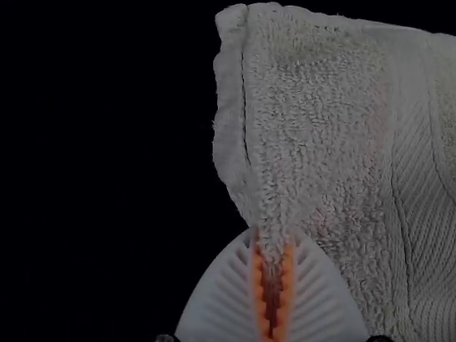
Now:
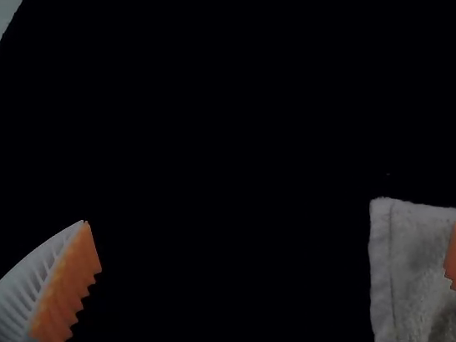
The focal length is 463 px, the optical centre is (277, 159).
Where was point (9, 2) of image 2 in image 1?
out of view
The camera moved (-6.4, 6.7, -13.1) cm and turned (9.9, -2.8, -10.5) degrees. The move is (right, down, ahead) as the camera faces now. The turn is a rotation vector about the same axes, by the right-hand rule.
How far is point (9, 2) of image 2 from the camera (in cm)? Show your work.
In image 1: out of view, so can't triangulate
Depth by eye: about 41.1 cm
